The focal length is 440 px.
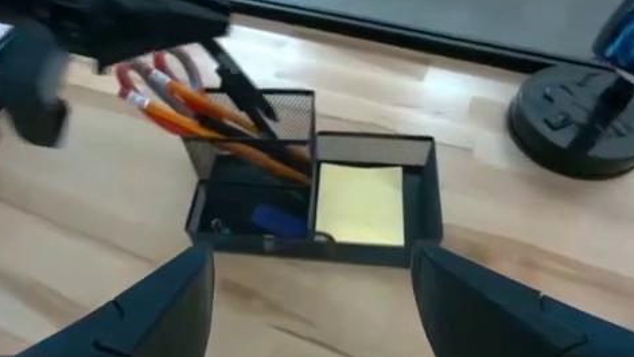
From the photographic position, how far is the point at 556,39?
193.8cm

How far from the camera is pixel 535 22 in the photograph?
6.581 feet

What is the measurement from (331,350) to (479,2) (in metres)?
2.128

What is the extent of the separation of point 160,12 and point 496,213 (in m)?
0.331

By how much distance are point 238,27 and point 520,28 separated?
5.802 feet

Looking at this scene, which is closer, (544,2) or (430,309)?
(430,309)

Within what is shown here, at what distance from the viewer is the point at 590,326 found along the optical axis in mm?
70

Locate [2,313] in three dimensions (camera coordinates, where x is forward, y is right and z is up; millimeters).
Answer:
(358, -276, -118)

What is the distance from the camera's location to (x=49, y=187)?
17.11 inches

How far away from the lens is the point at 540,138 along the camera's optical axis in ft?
1.427

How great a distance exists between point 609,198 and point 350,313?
0.264m

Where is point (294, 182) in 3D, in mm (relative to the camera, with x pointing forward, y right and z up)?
(407, -22, -4)

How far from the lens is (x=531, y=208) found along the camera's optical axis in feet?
1.369

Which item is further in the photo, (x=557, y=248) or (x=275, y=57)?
(x=275, y=57)

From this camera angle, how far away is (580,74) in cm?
47.0

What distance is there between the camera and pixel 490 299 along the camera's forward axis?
78mm
